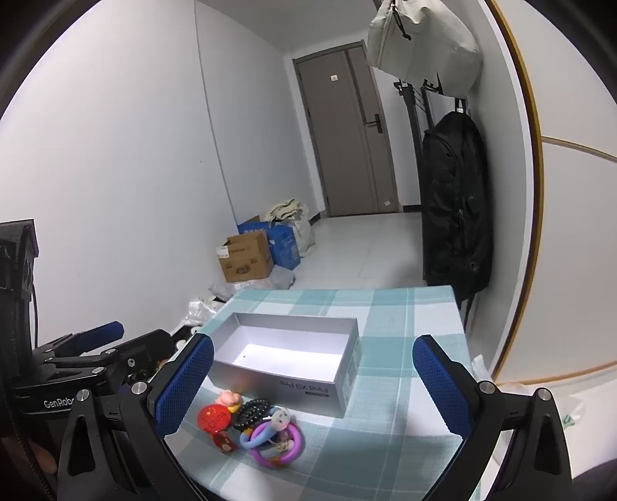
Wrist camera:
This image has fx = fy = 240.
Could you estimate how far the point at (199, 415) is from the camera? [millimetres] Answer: 211 millimeters.
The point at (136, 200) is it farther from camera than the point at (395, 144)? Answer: No.
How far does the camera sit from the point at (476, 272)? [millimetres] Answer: 427 millimeters.
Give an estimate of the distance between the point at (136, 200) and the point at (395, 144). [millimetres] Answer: 2272 millimeters.
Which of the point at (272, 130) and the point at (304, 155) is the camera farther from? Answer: The point at (304, 155).
